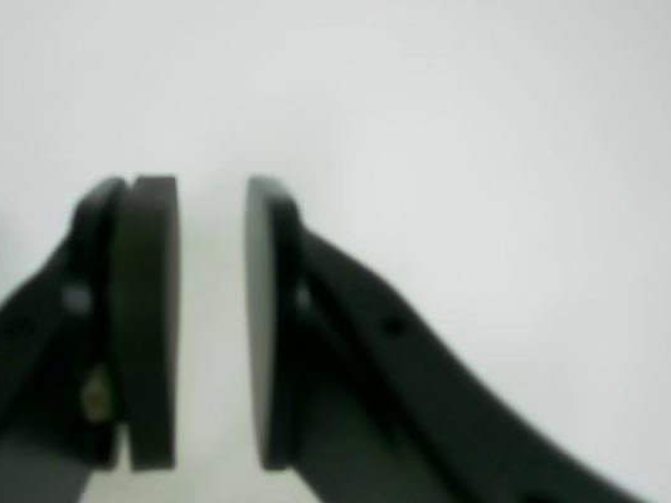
Give the depth of the spot at pixel column 593, row 254 relative to the camera.
a. 41 cm
b. 61 cm
c. 28 cm
Answer: c
50 cm: is the spot at pixel column 117, row 133 farther than that from the camera?
a. No
b. Yes
Answer: a
Has the spot at pixel column 15, row 190 got more than 35 cm of space between it and the camera?
a. Yes
b. No
Answer: b
What's the z-distance of the spot at pixel column 539, row 121 from the camera?
a. 83 cm
b. 49 cm
c. 29 cm
d. 18 cm
Answer: c
If you measured straight from the spot at pixel column 394, row 174 to the spot at pixel column 428, row 237 with a ruler, what would you get? Roughly is fine.
Answer: 3 cm
